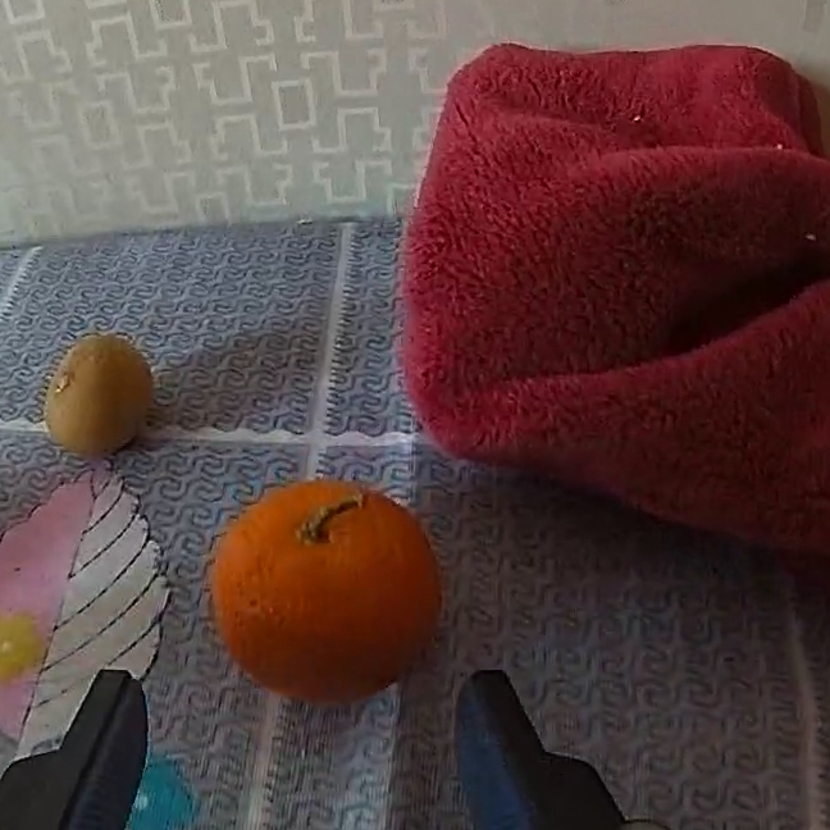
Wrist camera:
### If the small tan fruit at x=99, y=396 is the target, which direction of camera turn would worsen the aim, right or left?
right

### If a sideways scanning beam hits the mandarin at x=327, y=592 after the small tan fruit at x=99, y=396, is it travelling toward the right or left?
right

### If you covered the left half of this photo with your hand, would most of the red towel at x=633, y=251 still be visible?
yes

